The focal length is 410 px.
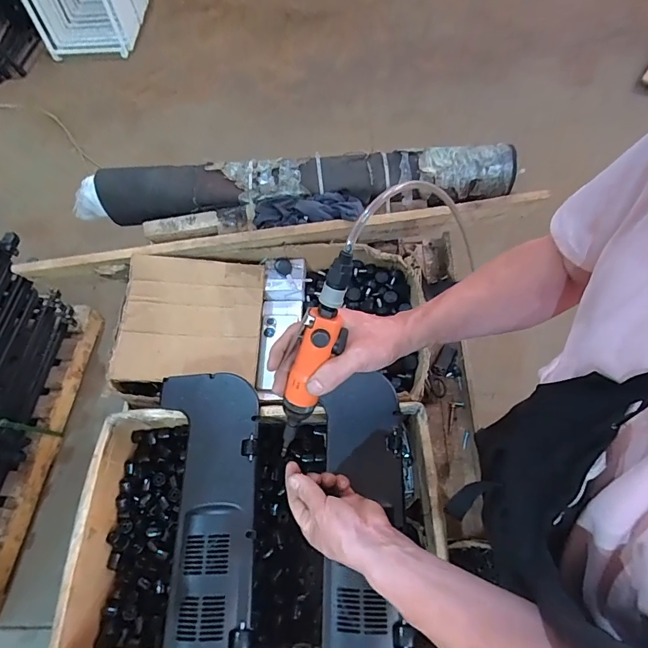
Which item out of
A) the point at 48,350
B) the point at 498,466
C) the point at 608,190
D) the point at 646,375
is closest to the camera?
the point at 646,375

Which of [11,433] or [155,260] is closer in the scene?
[155,260]

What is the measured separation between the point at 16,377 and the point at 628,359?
1.738 metres

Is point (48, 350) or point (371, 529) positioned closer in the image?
point (371, 529)

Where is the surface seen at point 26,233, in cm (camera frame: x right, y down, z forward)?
(-167.5, -51.0, 231.1)

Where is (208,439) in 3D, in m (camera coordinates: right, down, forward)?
(-0.178, 0.179, 0.634)

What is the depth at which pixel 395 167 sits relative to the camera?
0.891 meters

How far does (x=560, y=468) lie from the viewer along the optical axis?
1.149 feet

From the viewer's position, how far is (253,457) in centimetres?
61.0

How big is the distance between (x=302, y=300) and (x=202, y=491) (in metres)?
0.415

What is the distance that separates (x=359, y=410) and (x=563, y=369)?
0.334 meters

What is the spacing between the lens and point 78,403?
1593mm

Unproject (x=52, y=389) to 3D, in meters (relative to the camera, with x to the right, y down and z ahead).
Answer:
(-1.006, 0.242, 1.516)

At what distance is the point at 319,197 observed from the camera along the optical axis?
0.861m

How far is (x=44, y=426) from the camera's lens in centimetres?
149.9

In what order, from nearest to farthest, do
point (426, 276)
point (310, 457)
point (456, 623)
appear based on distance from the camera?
1. point (456, 623)
2. point (310, 457)
3. point (426, 276)

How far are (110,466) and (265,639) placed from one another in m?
0.367

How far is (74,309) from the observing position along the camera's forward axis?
1645mm

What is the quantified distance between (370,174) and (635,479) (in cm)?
72.2

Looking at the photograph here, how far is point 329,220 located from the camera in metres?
0.829

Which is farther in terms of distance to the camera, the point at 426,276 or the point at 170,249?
the point at 426,276

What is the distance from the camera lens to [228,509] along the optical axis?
579mm

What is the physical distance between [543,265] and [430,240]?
625mm
